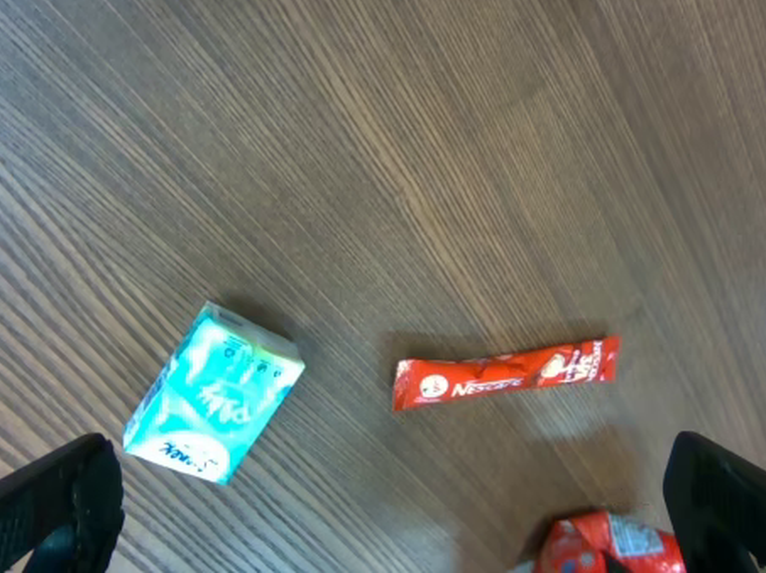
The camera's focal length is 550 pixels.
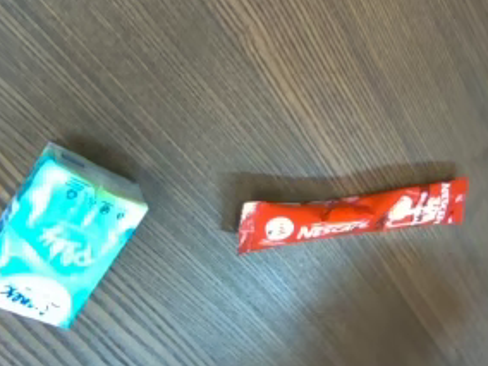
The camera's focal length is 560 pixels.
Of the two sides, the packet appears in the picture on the left.
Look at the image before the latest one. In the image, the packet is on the left.
